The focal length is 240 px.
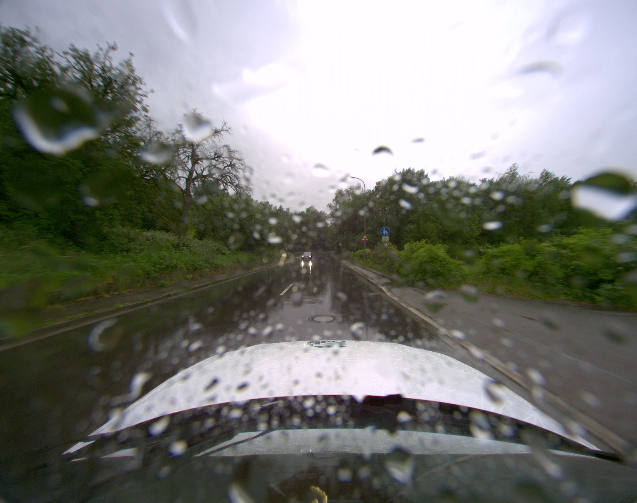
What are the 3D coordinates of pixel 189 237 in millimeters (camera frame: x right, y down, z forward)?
(-10280, -936, 18297)

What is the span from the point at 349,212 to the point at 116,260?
37.4 meters

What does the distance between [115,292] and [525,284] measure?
13530 millimetres

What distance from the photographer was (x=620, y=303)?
6.49 metres

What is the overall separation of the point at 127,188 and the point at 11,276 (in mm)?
5288

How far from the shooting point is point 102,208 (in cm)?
1144

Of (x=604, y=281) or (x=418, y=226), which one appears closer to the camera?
(x=604, y=281)

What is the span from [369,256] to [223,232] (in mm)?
14283

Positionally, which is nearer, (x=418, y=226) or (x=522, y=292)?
(x=522, y=292)

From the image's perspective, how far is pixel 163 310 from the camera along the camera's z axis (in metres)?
10.4

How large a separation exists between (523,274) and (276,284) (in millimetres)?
25493

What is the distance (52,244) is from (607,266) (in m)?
18.7

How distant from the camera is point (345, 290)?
934 centimetres

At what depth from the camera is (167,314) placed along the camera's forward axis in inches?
414

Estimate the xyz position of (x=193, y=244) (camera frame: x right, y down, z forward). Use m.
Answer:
(-9.08, -0.37, 16.71)

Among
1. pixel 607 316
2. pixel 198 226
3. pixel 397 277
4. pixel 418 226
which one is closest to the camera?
pixel 607 316

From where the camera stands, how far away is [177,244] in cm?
1544

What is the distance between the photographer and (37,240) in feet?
30.8

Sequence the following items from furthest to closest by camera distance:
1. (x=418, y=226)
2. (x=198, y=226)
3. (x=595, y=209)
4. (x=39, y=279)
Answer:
(x=595, y=209) > (x=418, y=226) > (x=198, y=226) > (x=39, y=279)

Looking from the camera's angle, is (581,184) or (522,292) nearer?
(522,292)

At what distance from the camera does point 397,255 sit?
12952mm

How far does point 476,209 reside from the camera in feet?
111

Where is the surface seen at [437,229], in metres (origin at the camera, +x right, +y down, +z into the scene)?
(13.90, -2.46, 29.00)
